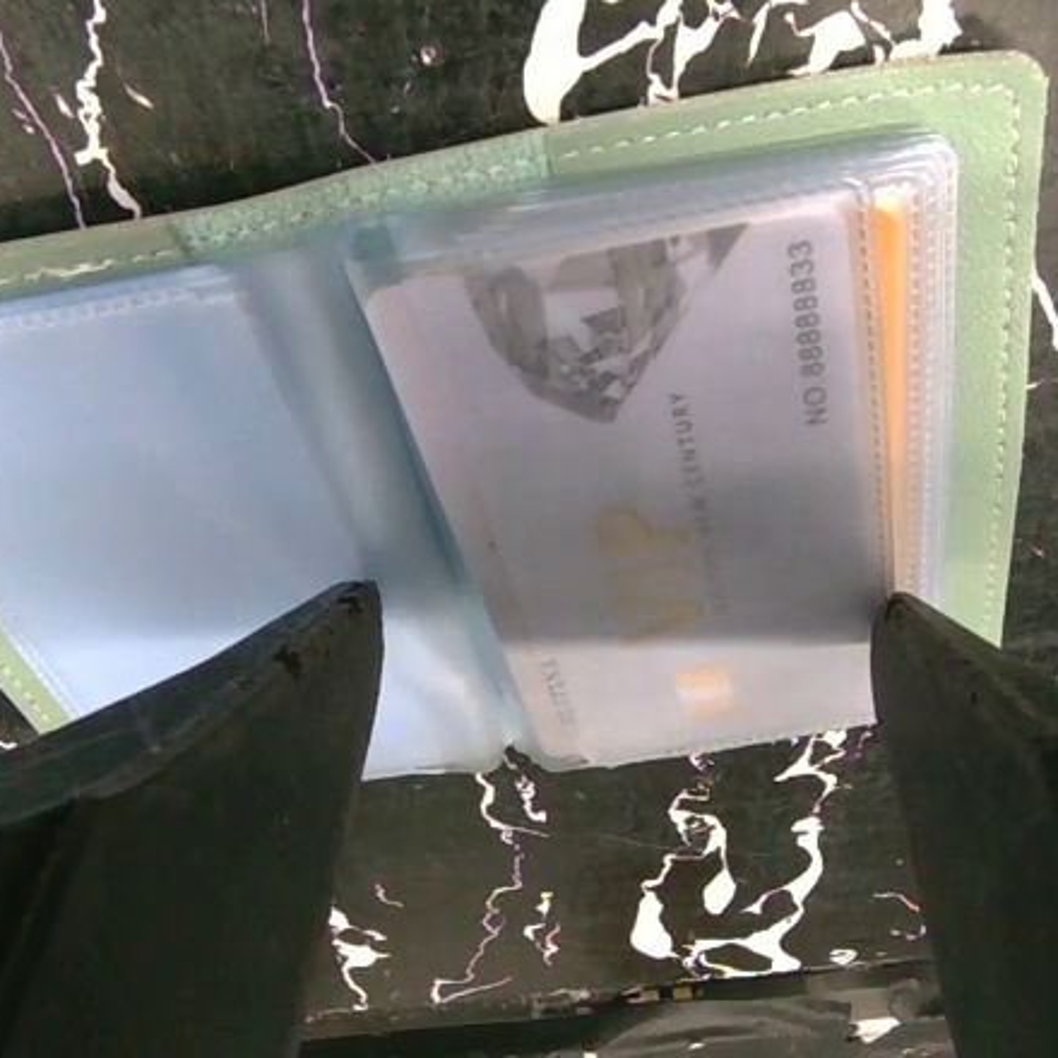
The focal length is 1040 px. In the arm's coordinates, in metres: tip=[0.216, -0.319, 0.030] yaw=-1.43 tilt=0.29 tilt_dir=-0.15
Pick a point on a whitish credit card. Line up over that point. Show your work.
Whitish credit card: pixel (631, 378)
Spot straight below the gripper: (621, 614)
Offset right in the image: about 0.002 m
Offset up in the image: about 0.040 m
Image right, in the arm's axes = (cos(yaw), sin(yaw)) = (cos(-1.43), sin(-1.43)) = (0.140, -0.990)
Image up, in the arm's axes = (-sin(yaw), cos(yaw)) = (0.990, 0.140)
Move = offset right * image right + offset up * image up = 0.002 * (0.140, -0.990) + 0.040 * (0.990, 0.140) = (0.040, 0.004) m
Goal = tip + move = (0.216, -0.319) + (0.040, 0.004) = (0.256, -0.315) m
Distance to move = sqrt(0.040^2 + 0.004^2) = 0.040 m
Already lined up (within 0.02 m)? 0.040 >= 0.02, so no
